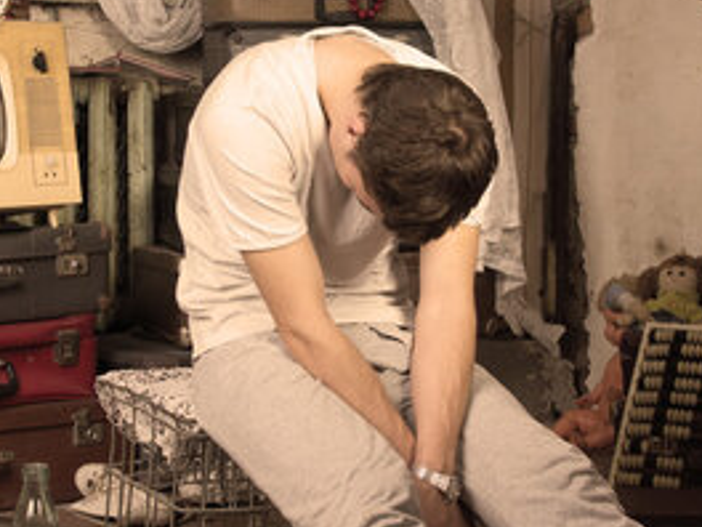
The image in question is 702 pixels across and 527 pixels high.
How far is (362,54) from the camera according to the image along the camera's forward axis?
88.0 inches

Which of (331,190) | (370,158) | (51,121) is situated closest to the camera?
(370,158)

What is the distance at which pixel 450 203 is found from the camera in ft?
6.38

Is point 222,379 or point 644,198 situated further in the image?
point 644,198

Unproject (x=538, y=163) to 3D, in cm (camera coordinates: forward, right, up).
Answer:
(466, 56, 30)

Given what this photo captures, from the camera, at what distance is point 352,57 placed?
2224 mm

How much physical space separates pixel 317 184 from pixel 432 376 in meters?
0.36

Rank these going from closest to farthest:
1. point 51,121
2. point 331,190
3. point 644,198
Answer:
point 331,190 → point 51,121 → point 644,198

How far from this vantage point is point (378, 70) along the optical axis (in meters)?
2.03

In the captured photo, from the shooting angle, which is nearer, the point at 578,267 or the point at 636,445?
the point at 636,445

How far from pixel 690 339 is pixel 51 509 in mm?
1501

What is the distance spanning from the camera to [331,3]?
3915 millimetres

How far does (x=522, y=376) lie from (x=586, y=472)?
2.39 m

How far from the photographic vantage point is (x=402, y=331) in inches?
94.9

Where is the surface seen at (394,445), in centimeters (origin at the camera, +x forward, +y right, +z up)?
(213, 6, -25)

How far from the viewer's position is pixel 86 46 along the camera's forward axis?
425cm

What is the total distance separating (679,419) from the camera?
346 cm

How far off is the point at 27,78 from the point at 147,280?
69 centimetres

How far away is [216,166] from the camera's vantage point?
218cm

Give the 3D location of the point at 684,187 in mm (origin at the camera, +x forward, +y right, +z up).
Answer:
(4183, 891, 202)

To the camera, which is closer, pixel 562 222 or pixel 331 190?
pixel 331 190

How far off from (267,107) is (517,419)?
55cm

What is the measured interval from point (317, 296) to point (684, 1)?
233 cm
